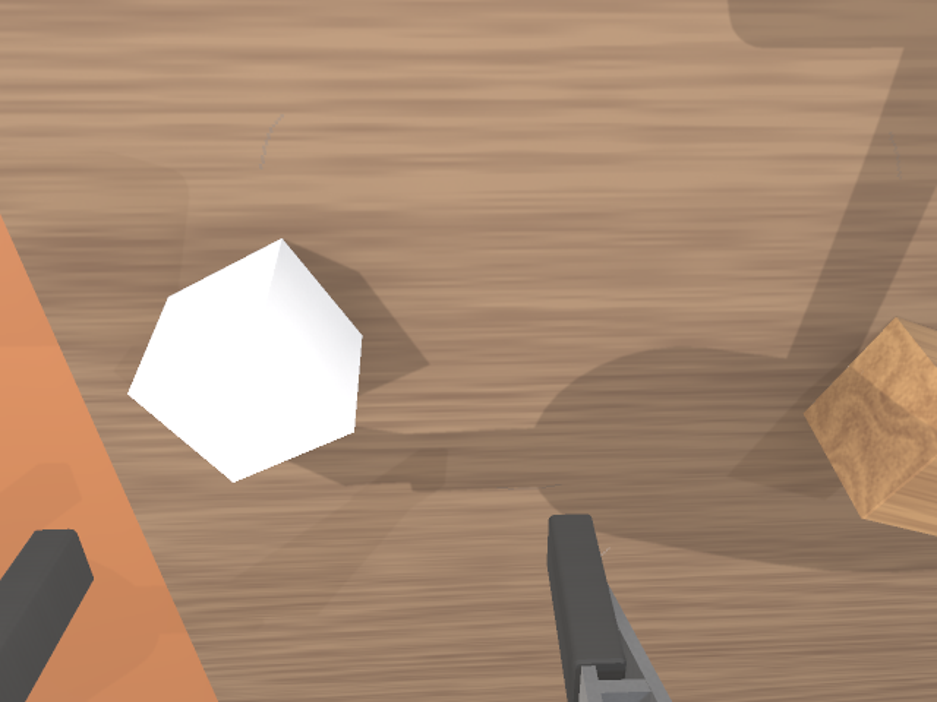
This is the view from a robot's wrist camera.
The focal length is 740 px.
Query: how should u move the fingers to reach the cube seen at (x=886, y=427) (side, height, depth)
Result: right 14 centimeters, then up 0 centimeters, then forward 4 centimeters
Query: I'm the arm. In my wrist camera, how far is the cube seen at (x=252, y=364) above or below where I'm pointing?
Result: up 4 centimeters
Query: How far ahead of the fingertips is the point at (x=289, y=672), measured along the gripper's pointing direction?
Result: 9 centimeters
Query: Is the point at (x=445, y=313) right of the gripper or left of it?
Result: right
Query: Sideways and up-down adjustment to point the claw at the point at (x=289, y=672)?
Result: left 4 centimeters, then down 15 centimeters
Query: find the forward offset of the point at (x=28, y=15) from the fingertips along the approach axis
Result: 3 centimeters
